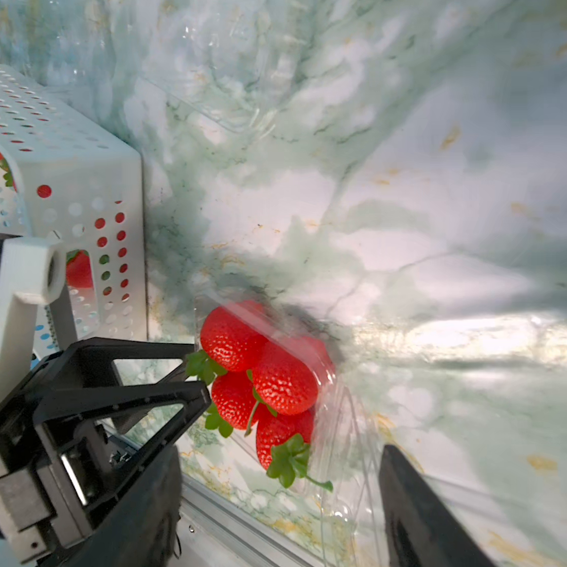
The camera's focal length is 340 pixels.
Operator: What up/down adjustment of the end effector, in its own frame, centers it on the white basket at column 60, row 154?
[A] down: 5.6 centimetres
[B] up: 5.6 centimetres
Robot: [B]
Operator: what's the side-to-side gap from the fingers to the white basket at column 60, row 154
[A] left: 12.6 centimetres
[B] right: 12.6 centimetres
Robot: [A]
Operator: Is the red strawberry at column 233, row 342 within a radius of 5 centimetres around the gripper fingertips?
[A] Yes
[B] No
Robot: [B]
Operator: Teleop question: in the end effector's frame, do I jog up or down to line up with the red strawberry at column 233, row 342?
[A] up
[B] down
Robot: [B]
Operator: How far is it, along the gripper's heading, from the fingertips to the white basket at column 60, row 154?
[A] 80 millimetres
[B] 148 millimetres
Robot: [B]
